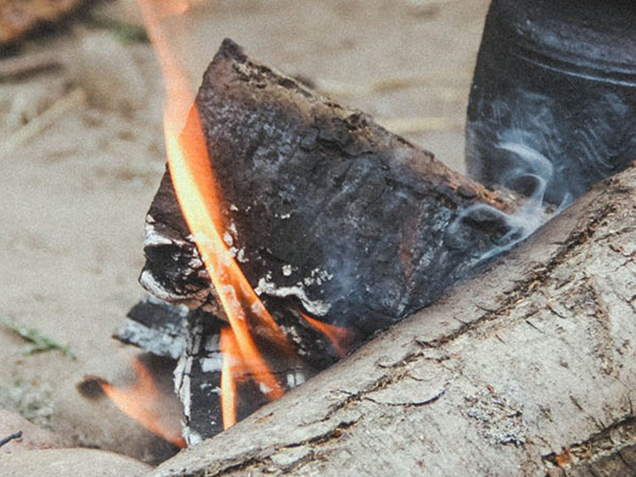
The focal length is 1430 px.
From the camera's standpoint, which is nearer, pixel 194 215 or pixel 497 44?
pixel 194 215

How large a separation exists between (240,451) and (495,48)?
123cm

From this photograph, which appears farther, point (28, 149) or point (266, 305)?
point (28, 149)

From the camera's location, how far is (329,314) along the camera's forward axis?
2211mm

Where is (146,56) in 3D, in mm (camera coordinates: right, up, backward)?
(-596, 629, -4942)

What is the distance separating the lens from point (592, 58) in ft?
8.22

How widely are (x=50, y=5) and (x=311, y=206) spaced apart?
3.10m

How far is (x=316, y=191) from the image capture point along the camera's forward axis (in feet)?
7.17

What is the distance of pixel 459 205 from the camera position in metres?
2.16

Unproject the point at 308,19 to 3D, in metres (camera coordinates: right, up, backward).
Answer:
(-0.04, 0.81, -5.23)

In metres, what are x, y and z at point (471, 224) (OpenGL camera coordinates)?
(0.23, 0.02, -2.16)

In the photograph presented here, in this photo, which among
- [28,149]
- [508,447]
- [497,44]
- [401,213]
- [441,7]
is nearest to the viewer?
[508,447]

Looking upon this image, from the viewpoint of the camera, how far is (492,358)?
187cm

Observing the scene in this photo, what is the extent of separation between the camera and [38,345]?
10.3 feet

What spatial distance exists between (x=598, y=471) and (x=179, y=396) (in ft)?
2.37

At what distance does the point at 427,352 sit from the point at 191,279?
1.67ft

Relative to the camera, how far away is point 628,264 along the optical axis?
1970 millimetres

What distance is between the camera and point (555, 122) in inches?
102

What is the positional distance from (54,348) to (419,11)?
8.59 feet

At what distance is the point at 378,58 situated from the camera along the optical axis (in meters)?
4.95

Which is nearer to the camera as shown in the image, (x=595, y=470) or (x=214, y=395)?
(x=595, y=470)

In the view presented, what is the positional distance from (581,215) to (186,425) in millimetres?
673

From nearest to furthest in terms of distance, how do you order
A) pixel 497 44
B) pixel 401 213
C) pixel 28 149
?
1. pixel 401 213
2. pixel 497 44
3. pixel 28 149
